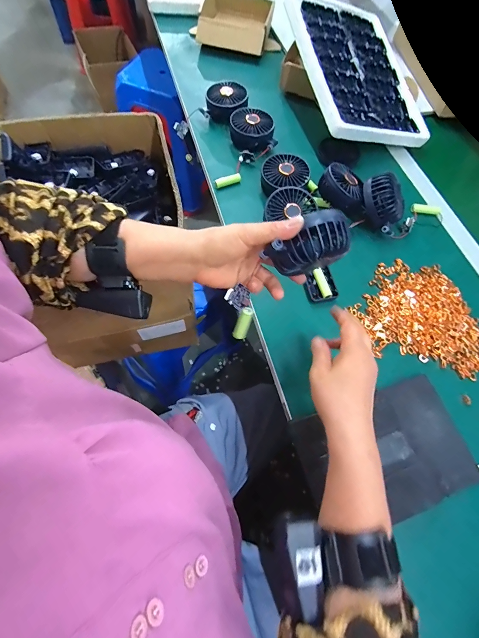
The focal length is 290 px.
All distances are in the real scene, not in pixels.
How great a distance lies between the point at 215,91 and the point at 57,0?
200.8 centimetres

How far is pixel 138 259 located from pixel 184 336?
30.0 cm

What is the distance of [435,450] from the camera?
0.367 m

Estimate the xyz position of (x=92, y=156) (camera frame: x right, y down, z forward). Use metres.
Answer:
(-0.264, -0.291, 0.515)

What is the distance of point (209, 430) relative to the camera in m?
0.526

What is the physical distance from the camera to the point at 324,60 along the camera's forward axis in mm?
546

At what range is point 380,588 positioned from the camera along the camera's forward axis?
0.213 meters

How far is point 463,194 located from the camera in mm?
779

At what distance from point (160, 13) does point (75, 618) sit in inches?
45.69

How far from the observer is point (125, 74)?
3.321ft

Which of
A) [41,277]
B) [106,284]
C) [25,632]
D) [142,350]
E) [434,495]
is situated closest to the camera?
[25,632]

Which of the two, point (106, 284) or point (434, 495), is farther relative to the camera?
point (434, 495)

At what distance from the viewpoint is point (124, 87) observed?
98.8 cm

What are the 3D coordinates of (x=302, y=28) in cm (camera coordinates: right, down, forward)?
(12.2, -56.5, 55.5)

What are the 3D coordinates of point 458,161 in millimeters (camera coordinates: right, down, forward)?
(560, -403, 733)

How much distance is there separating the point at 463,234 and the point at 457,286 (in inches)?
4.90

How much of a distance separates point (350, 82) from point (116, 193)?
49.7cm

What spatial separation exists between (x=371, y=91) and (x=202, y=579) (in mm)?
793

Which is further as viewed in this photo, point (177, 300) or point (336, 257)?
point (177, 300)

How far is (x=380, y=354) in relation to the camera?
420 millimetres

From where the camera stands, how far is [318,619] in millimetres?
211

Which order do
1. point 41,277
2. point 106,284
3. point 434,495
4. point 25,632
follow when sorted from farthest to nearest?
point 434,495 > point 106,284 > point 41,277 > point 25,632

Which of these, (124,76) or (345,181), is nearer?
(345,181)
